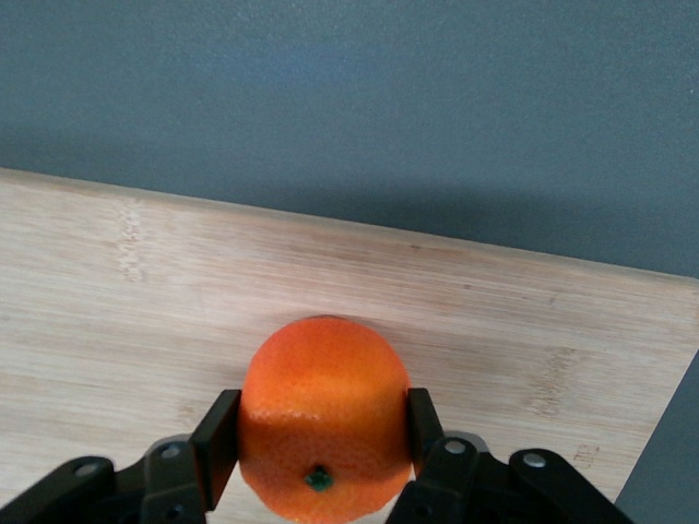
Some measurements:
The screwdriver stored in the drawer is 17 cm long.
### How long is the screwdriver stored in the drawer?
The screwdriver is 17 cm long.

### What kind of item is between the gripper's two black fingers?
Fruit

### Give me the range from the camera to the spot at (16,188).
15.9 cm

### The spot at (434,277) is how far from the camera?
16.8 cm

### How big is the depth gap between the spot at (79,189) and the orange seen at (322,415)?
3.0 cm

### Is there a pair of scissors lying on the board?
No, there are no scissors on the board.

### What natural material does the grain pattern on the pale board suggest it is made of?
Wood

